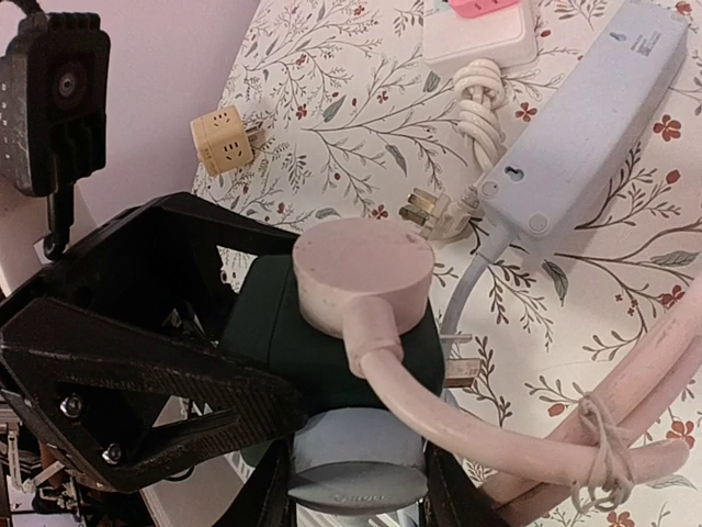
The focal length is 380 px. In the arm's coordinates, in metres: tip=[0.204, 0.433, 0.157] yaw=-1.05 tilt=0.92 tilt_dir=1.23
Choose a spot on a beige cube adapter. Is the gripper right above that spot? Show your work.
Beige cube adapter: at (221, 137)
Spot straight below the gripper: (357, 455)
Error right in the picture ≈ -0.259 m
Error up in the picture ≈ 0.246 m
Picture right, in the arm's axes = (cos(yaw), sin(yaw)) = (cos(-1.05), sin(-1.05)) = (0.498, -0.867)
Picture up, in the arm's axes = (-sin(yaw), cos(yaw)) = (0.867, 0.498)
Move = error right × picture right + error up × picture up = -0.259 × (0.498, -0.867) + 0.246 × (0.867, 0.498) = (0.084, 0.347) m
Target = tip + move = (0.204, 0.433) + (0.084, 0.347) = (0.288, 0.780) m
Distance to move = √(0.084² + 0.347²) = 0.357 m
Lined up (within 0.02 m)? 0.357 ≥ 0.02, so no
